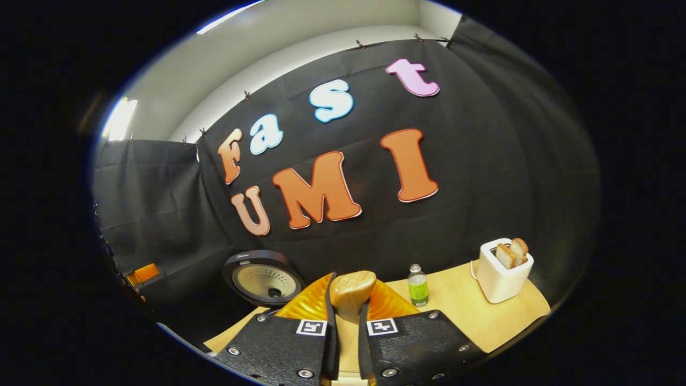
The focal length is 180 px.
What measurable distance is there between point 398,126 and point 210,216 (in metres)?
1.294

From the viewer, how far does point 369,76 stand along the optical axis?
0.579 m

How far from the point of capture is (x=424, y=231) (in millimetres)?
621

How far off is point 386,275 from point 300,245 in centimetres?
44.7

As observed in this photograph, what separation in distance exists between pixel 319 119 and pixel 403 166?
424 millimetres

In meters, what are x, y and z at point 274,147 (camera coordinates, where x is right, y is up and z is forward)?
(-0.348, 0.276, 0.758)

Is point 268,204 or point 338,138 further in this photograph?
point 268,204

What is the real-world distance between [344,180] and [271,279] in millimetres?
481

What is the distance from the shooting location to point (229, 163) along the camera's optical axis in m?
0.870

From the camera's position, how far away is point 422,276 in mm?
411

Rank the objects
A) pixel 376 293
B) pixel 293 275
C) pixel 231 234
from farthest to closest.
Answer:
pixel 231 234 → pixel 293 275 → pixel 376 293

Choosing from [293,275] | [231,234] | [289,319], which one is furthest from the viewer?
[231,234]

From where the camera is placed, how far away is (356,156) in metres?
0.653

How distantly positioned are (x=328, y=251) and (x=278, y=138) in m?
0.661

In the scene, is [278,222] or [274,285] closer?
[274,285]

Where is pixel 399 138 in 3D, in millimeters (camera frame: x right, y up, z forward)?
(206, 254, 596)

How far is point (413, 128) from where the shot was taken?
574mm

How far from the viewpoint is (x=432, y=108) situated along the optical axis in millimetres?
534

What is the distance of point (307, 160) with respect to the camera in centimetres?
71.3

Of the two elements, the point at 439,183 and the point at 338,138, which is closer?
the point at 439,183

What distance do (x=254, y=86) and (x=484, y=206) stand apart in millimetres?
1463

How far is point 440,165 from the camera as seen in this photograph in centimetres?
56.7

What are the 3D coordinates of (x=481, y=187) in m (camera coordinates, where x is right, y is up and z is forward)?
(0.536, 0.043, 0.523)
